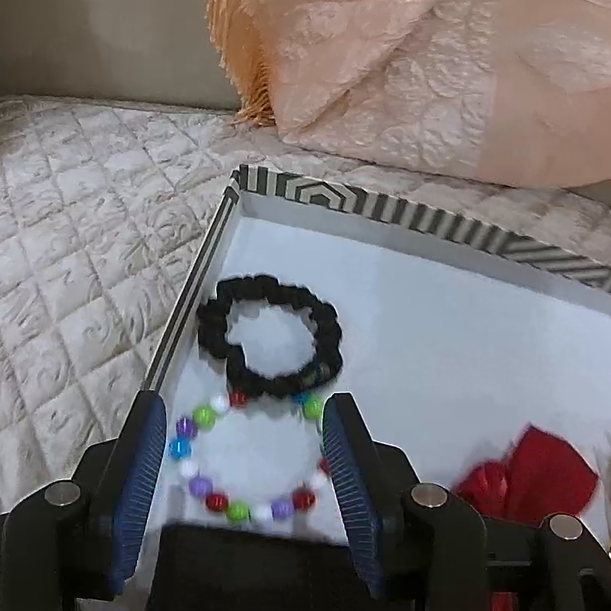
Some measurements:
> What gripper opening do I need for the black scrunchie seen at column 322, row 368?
2.5 in.
